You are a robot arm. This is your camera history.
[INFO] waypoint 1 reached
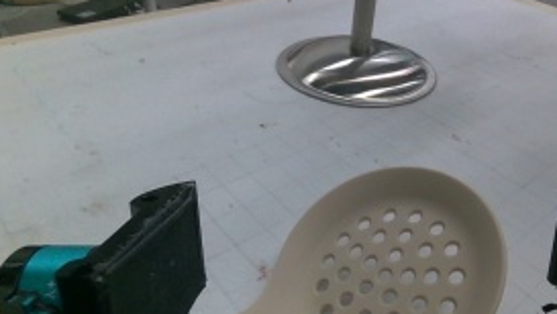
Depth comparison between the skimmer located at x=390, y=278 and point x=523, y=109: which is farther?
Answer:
Point x=523, y=109
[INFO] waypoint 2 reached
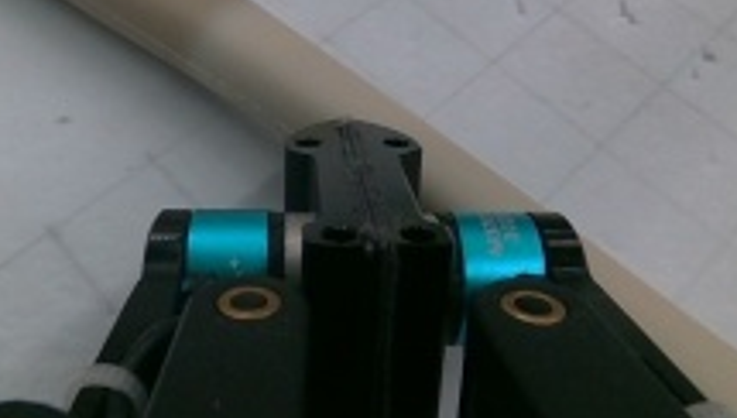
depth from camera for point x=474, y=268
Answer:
3 in
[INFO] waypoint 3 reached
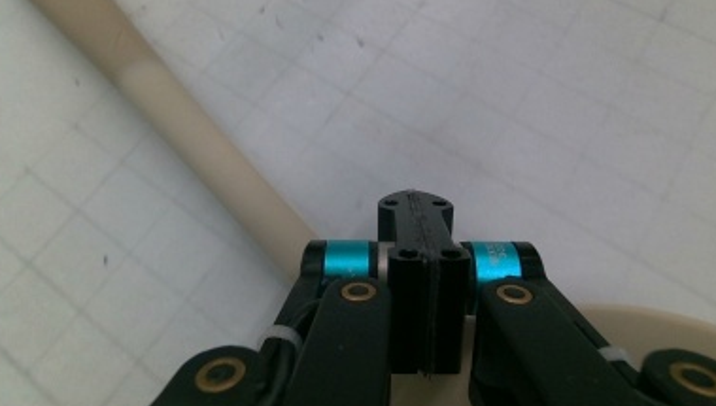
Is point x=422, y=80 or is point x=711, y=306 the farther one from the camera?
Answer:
Point x=422, y=80
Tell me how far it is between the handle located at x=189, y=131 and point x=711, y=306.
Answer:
6 in
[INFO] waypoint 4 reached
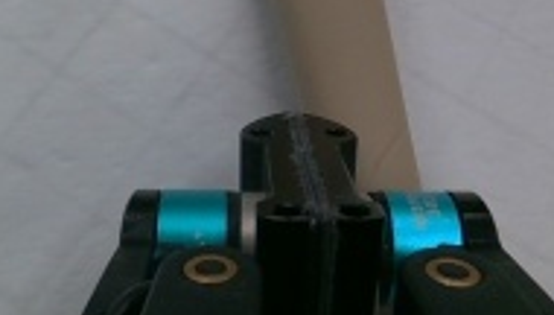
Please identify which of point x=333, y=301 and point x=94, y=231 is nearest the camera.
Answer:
Point x=333, y=301
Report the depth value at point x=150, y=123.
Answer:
5 in
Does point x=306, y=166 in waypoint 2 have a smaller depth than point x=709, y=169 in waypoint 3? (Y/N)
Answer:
Y
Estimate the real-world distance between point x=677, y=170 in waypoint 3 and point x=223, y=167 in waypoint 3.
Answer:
5 in
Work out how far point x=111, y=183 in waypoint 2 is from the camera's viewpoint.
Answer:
5 in
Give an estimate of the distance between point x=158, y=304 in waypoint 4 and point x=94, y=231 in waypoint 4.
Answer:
2 in
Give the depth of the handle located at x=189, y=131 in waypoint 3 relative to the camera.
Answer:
5 in
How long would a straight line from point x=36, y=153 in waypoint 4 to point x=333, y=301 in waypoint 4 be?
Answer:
3 in
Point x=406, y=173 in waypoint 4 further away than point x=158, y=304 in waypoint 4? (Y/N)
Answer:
Y
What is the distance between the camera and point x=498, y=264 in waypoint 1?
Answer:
6 in
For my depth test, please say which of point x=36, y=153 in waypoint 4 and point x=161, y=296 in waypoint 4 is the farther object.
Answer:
Point x=36, y=153 in waypoint 4
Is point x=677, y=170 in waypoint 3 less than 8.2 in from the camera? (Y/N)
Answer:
Y
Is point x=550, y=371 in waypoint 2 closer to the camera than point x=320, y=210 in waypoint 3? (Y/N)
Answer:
Y
